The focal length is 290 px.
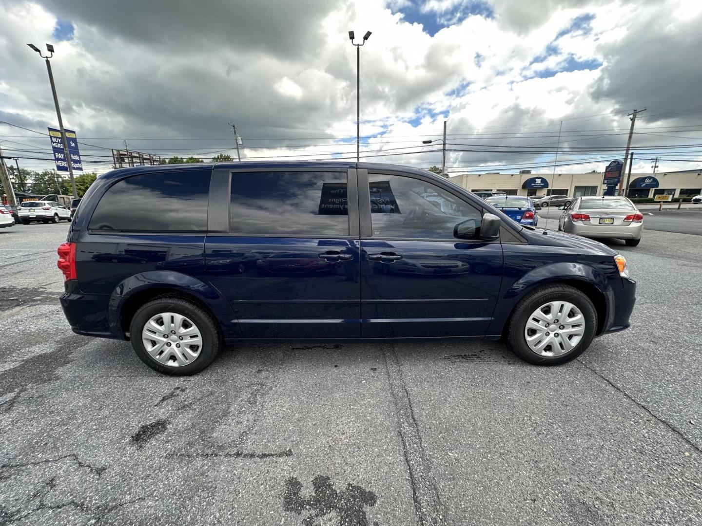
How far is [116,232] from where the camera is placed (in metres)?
2.45

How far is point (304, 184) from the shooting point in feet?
8.30

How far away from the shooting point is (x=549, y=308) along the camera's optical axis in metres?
2.61

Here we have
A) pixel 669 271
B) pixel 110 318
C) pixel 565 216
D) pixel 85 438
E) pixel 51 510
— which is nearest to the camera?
pixel 51 510

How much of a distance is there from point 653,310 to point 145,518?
5.54 m

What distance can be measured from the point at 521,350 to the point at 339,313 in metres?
1.68

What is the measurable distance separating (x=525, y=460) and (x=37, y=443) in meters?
3.04

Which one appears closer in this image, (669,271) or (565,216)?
(669,271)

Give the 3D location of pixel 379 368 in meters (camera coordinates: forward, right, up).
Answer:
(2.66, 0.25, -0.96)

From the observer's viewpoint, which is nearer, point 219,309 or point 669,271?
point 219,309

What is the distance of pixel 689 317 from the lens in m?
3.60

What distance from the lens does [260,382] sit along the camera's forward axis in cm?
248

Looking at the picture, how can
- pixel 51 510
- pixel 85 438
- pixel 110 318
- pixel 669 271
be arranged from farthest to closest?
pixel 669 271
pixel 110 318
pixel 85 438
pixel 51 510

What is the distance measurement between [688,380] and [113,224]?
493cm

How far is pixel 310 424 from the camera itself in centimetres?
202

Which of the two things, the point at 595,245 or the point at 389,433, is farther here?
the point at 595,245

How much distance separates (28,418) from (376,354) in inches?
106

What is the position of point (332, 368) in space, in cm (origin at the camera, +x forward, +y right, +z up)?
(268, -17, -96)

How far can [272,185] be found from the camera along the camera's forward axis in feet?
8.28

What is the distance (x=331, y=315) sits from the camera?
2533 mm

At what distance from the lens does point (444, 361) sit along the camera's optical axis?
9.05 ft

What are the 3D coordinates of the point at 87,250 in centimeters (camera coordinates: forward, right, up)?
(241, -215, 11)

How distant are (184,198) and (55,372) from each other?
6.57 feet
